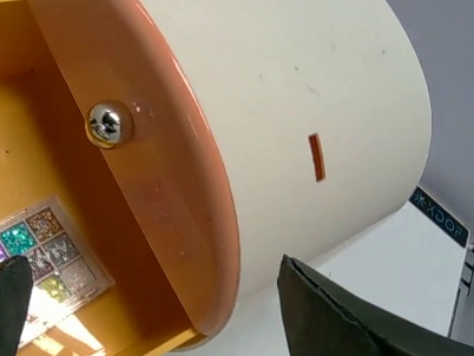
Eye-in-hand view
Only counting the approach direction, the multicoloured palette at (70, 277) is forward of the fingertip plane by 7.2 centimetres.
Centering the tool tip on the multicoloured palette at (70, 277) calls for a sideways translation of 5.9 centimetres left.
